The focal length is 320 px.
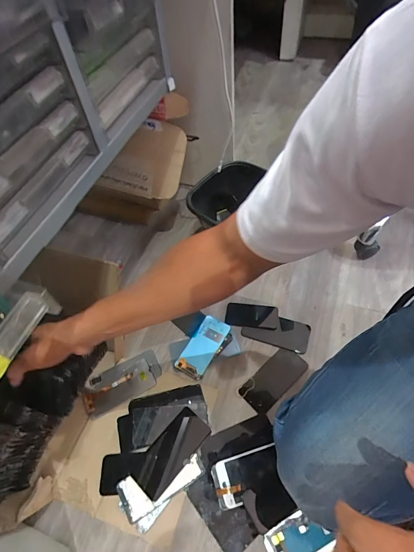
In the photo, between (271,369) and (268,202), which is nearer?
(268,202)

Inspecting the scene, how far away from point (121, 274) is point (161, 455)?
1.619ft

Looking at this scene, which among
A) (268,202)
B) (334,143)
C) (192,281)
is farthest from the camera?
(192,281)

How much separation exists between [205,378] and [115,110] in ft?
1.887

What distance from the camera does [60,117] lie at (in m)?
0.454

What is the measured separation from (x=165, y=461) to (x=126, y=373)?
0.204 m

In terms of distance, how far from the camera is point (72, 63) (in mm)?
449

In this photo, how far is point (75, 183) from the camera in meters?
0.509

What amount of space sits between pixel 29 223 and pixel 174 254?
8.28 inches

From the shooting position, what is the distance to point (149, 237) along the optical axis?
969mm

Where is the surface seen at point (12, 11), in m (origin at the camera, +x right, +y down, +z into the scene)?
(-0.201, -0.273, 0.330)

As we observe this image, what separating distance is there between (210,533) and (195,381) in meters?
0.273

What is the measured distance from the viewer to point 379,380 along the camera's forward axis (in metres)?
0.364

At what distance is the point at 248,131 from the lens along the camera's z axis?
1.245 m

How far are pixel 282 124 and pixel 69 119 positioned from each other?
1052mm

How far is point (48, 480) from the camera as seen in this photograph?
57.3 cm

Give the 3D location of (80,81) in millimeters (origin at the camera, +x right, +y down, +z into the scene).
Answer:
(-190, -292, 478)

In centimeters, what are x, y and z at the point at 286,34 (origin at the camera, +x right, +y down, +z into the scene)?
(35.0, -106.0, 140.1)

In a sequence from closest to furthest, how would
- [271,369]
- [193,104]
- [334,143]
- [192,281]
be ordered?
[334,143], [192,281], [271,369], [193,104]

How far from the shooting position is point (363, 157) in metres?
0.193

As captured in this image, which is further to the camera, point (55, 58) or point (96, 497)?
point (96, 497)

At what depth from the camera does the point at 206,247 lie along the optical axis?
39.9 cm

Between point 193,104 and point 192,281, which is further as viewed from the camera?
point 193,104
